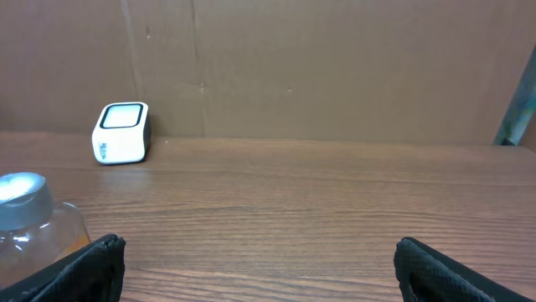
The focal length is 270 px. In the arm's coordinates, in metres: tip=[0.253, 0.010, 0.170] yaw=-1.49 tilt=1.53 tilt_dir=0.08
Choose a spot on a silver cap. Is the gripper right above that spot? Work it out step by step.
Silver cap: at (27, 201)
Going straight down, the gripper lands: below the image
Gap right in the image ~ -0.146 m
Gap up in the image ~ 0.064 m
Image right, in the arm's axes = (cos(yaw), sin(yaw)) = (cos(-1.49), sin(-1.49)) = (0.081, -0.997)
Image up, in the arm's axes = (-sin(yaw), cos(yaw)) = (0.997, 0.081)
Move = gap right * image right + gap up * image up = -0.146 * (0.081, -0.997) + 0.064 * (0.997, 0.081) = (0.052, 0.151) m
Goal = tip + move = (0.253, 0.010) + (0.052, 0.151) = (0.305, 0.161) m
Distance to move = sqrt(0.052**2 + 0.151**2) = 0.160 m
Lined up (within 0.02 m)? 0.160 >= 0.02, so no
